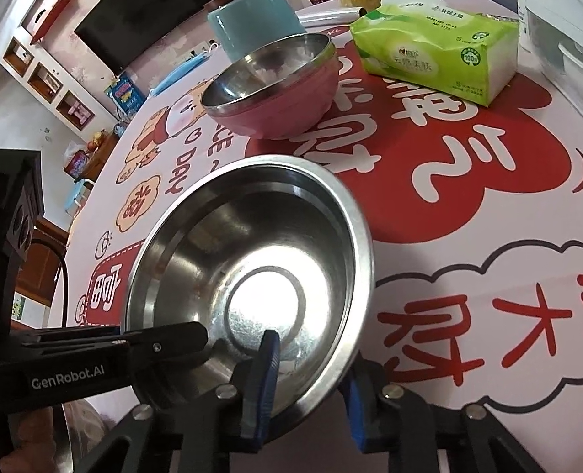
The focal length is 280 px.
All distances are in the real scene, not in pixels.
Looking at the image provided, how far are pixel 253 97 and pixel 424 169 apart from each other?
0.121 meters

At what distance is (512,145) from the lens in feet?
0.465

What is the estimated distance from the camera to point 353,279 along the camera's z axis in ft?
0.316

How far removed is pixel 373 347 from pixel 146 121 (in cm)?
60.4

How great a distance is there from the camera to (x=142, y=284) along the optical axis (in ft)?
0.521

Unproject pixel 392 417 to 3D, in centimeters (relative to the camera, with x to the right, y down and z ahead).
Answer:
(2.8, 5.1, 6.4)

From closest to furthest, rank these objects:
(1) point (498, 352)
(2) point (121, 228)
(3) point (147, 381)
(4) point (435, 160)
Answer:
(1) point (498, 352)
(3) point (147, 381)
(4) point (435, 160)
(2) point (121, 228)

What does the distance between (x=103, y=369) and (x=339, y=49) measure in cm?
39.3

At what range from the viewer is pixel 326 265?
148mm

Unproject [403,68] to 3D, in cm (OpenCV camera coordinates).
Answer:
(9.3, -14.9, 19.8)

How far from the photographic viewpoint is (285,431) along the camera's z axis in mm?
78

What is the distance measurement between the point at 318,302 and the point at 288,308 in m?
0.019

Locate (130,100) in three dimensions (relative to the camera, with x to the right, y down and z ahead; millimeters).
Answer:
(-1310, -1134, 1806)

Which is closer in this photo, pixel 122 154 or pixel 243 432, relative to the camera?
pixel 243 432

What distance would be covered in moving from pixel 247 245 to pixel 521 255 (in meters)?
0.163

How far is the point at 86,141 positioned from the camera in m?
2.025

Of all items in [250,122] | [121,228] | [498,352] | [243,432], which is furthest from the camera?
[121,228]

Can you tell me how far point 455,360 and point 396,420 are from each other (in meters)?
0.064

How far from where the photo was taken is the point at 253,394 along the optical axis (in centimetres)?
7.5

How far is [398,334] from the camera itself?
0.123m

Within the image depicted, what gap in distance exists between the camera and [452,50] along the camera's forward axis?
142 millimetres

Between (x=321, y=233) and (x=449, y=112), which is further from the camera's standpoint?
(x=449, y=112)
